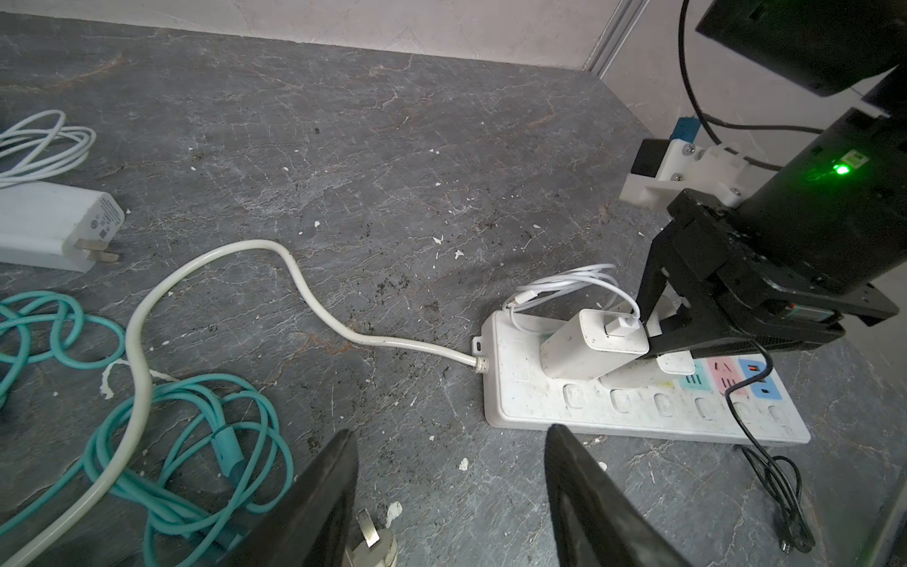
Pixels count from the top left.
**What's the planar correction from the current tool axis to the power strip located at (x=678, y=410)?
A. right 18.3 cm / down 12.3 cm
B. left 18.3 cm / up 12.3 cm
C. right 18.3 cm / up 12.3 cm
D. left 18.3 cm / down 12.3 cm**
A. right 18.3 cm / down 12.3 cm

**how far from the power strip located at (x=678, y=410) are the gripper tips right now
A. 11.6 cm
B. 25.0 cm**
B. 25.0 cm

